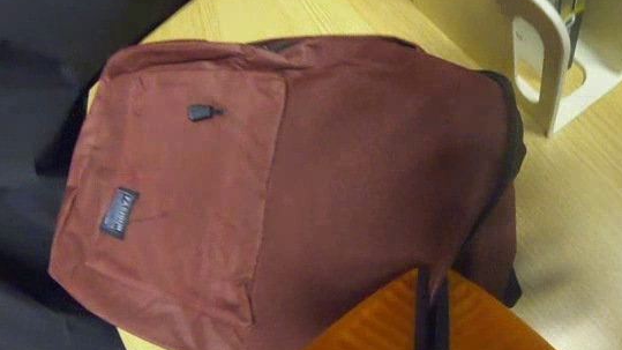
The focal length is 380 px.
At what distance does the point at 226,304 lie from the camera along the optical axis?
27.9 cm

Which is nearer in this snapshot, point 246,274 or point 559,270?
point 559,270

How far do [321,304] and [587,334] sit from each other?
0.18 meters

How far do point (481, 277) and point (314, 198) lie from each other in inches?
4.97

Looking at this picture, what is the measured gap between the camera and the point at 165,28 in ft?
1.78

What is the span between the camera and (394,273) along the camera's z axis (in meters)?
0.21

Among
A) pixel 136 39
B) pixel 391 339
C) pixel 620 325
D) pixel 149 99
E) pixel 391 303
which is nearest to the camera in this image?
pixel 391 339

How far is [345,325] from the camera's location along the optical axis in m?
0.12

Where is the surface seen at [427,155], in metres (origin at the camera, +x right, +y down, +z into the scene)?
(0.072, -0.013, 0.221)

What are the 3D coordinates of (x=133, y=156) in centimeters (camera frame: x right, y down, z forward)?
(-17.5, -1.4, 33.0)

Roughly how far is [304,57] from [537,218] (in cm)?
22.2

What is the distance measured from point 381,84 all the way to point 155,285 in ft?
0.88

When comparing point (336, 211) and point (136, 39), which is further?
point (136, 39)

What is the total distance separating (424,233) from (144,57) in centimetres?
29.9

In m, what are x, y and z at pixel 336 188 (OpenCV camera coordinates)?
(0.017, 0.011, 0.251)

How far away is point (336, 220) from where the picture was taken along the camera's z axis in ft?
0.81

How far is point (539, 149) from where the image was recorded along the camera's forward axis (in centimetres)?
22.8

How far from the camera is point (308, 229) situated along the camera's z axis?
257 millimetres

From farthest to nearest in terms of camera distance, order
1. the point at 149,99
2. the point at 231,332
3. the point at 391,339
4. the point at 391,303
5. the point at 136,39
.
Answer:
the point at 136,39 → the point at 149,99 → the point at 231,332 → the point at 391,303 → the point at 391,339

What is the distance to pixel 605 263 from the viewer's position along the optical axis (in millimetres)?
184

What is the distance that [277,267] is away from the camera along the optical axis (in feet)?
0.87

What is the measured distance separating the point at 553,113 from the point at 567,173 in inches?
2.23

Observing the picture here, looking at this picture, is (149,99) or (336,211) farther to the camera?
(149,99)
